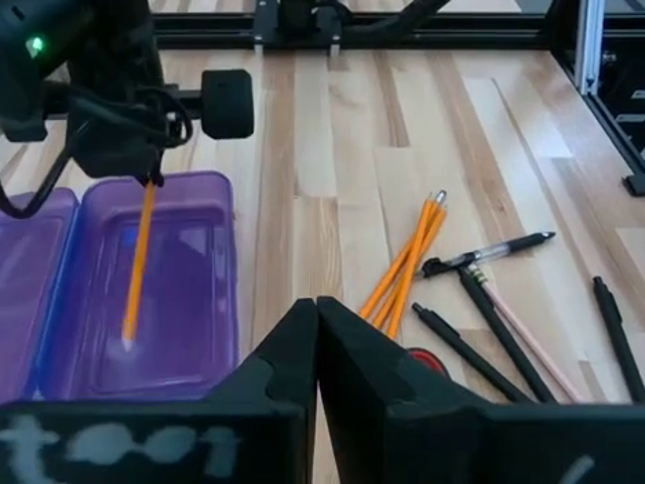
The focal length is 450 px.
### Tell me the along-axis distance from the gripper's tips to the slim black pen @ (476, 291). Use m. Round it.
Something like 0.24 meters.

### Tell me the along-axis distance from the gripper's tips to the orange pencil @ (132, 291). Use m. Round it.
Something like 0.24 meters.

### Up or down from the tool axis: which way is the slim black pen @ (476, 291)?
The gripper should go down.

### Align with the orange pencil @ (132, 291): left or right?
left

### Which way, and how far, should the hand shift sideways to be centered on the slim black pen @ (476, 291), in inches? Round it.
Estimate: 6 inches right.

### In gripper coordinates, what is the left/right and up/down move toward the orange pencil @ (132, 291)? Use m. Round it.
It's 0.13 meters left and 0.11 meters down in the gripper's frame.

